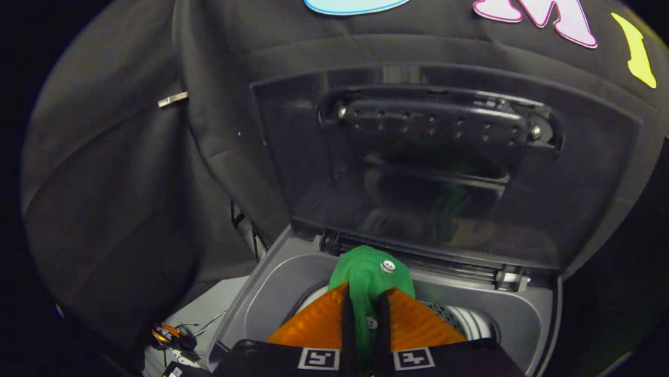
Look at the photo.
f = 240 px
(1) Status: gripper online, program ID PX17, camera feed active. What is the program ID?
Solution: PX17
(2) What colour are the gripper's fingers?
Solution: The gripper's fingers are orange.
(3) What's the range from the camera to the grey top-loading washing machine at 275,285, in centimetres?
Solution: Close to 26 cm.
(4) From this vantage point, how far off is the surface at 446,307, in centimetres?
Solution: I'd estimate 23 cm.
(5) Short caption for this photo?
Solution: Gripper holding green cloth over a washing machine
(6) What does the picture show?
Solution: A gripper with two fingers holds a piece of cloth at the opening of a grey top-loading machine with its lid up, in front of black fabric with colourful letters.
